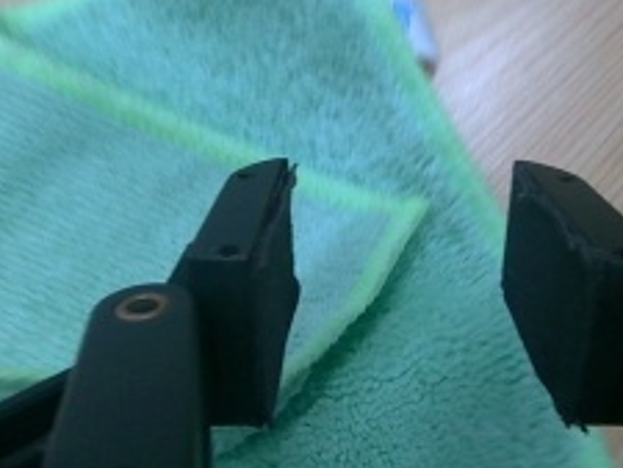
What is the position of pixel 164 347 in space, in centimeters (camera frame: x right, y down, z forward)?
(-1.6, 1.3, 7.0)

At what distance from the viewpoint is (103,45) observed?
16.3 centimetres

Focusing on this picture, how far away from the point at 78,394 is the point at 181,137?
0.329 feet

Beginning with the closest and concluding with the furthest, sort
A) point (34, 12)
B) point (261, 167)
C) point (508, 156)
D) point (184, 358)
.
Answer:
point (184, 358) < point (261, 167) < point (508, 156) < point (34, 12)

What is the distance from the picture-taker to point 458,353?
12.6 cm

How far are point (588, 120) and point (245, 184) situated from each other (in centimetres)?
9.8

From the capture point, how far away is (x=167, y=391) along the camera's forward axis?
63 mm

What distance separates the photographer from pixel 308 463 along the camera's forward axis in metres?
0.123

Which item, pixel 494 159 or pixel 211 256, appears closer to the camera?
pixel 211 256

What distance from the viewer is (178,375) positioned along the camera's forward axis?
6.6cm

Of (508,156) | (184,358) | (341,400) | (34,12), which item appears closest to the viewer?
(184,358)

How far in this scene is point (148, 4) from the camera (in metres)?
0.162

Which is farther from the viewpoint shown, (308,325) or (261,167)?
(308,325)

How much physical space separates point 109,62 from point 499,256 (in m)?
0.112

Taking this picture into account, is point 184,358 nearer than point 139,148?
Yes

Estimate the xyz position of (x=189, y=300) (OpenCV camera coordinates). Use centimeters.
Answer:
(-1.5, 0.8, 7.8)

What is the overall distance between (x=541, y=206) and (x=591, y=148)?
71 millimetres

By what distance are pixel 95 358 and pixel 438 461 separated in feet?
0.256

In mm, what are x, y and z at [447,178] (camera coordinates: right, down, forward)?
(32, -13, 140)

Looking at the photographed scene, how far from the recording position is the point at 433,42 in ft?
0.522

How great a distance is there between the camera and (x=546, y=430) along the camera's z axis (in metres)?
0.119

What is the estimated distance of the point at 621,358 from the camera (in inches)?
2.97
